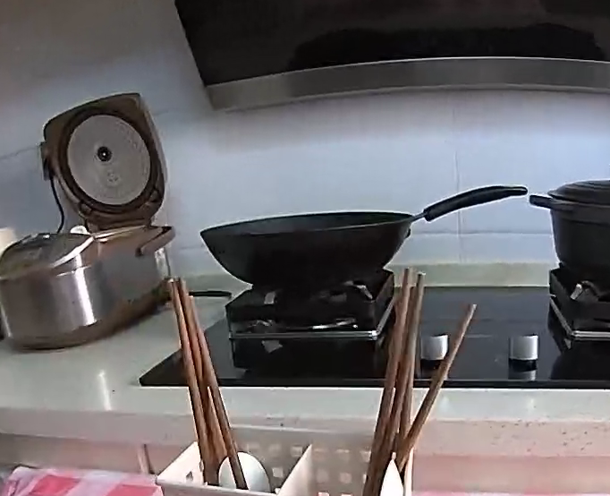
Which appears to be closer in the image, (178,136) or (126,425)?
(126,425)

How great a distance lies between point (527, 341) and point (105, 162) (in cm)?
87.6

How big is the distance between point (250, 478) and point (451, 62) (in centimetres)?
77.0

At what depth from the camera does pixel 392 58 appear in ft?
2.966

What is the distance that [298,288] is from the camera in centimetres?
75.6

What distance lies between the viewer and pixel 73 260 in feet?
2.737

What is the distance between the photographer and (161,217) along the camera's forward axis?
46.67 inches

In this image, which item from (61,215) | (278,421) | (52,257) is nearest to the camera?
(278,421)

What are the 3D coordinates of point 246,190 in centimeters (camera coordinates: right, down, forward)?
(-11.8, -12.0, 112.4)

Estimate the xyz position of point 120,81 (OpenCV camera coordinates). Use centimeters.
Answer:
(-40.3, -39.0, 115.7)

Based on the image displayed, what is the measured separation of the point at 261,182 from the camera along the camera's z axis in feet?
3.658

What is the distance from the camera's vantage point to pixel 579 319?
638 mm

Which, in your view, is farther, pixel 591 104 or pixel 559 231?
pixel 591 104

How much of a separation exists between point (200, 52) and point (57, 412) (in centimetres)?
66.1

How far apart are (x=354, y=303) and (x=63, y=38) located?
98.1cm

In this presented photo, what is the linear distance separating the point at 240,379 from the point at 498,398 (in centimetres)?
28.2

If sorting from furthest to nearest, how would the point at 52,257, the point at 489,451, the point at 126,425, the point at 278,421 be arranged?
the point at 52,257
the point at 126,425
the point at 278,421
the point at 489,451

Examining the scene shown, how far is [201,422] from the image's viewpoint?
1.175 ft

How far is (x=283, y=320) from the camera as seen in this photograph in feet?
2.471

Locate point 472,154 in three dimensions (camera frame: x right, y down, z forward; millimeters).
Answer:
(308, -186, 1000)

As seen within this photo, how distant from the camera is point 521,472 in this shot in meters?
0.469

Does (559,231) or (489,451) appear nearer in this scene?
(489,451)

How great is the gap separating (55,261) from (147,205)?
304 millimetres
